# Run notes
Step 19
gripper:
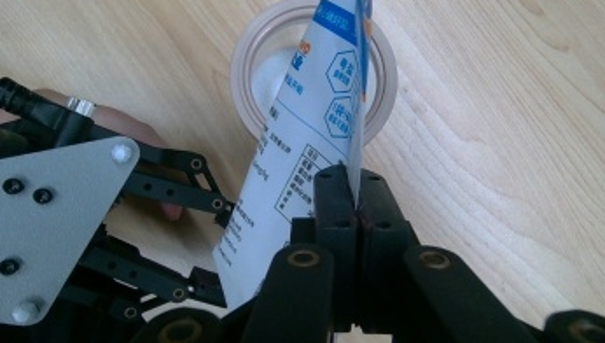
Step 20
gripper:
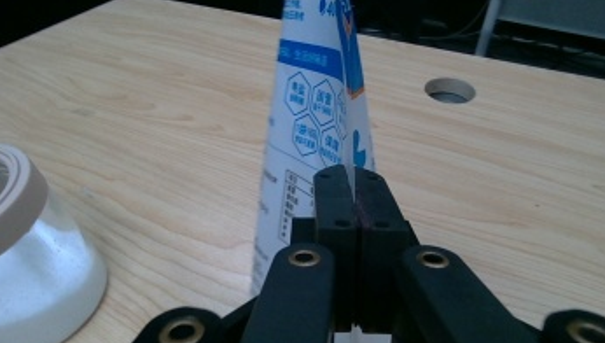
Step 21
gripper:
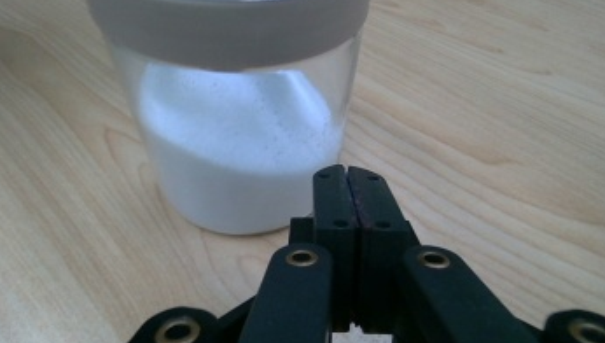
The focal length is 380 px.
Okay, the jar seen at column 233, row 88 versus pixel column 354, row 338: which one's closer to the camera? The jar seen at column 233, row 88
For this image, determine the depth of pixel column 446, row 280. About 0.064m
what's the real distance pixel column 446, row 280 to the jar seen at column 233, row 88 About 0.067m
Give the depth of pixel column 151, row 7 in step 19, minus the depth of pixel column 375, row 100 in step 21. 0.061m
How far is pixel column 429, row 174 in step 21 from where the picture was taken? About 0.177m
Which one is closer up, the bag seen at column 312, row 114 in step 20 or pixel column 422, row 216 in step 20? The bag seen at column 312, row 114 in step 20
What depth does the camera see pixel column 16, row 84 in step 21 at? About 0.204m
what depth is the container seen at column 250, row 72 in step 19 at About 0.183m
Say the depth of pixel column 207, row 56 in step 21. About 0.090m
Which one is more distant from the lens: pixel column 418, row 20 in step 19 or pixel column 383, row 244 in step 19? Pixel column 418, row 20 in step 19
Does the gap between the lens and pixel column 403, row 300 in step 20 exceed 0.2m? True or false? False
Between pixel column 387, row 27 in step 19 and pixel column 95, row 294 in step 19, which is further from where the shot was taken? Pixel column 387, row 27 in step 19
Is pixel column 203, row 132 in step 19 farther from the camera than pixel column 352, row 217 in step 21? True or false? True
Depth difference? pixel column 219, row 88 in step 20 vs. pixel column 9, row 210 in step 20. About 0.240m
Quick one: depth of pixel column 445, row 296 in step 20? About 0.061m
